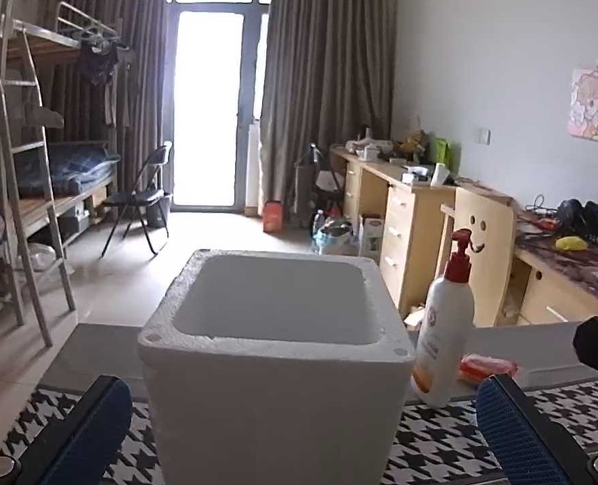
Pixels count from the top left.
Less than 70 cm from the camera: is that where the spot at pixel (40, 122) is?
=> no
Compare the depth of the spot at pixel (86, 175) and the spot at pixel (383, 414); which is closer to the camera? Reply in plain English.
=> In the comparison between the spot at pixel (86, 175) and the spot at pixel (383, 414), the closer to the camera is the spot at pixel (383, 414).
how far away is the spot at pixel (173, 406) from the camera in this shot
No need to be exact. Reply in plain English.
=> The spot at pixel (173, 406) lies at roughly 25 cm from the camera.
